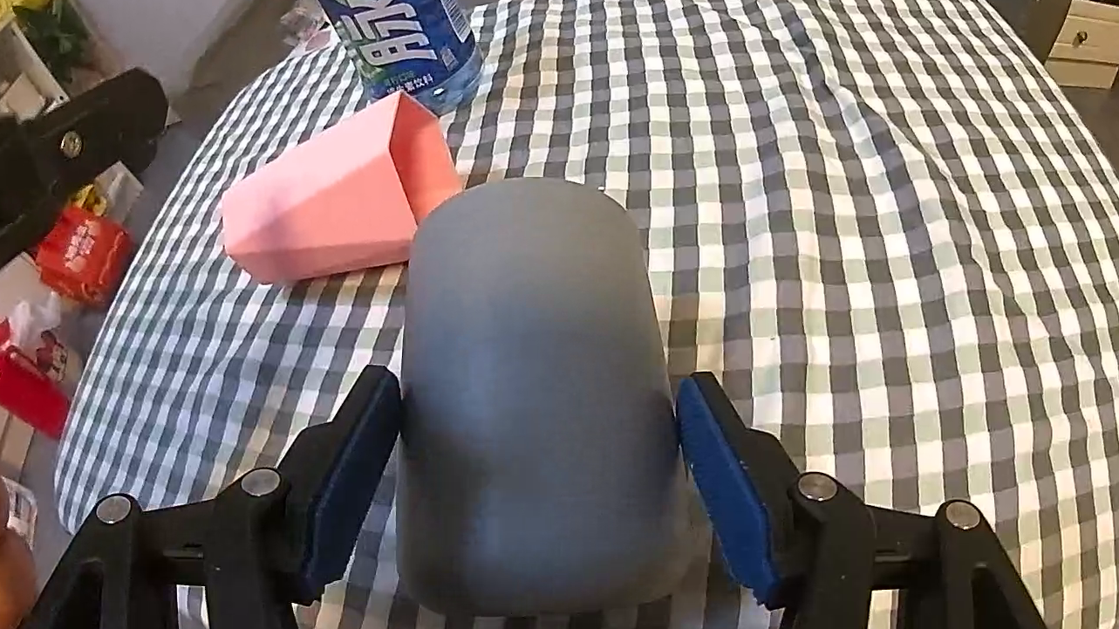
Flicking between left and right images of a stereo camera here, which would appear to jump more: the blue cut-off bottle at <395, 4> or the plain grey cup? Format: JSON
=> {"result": "the plain grey cup"}
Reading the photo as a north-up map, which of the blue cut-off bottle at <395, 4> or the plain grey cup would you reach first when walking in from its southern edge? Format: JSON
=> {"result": "the plain grey cup"}
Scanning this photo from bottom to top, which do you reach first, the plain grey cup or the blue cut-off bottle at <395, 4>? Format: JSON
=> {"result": "the plain grey cup"}
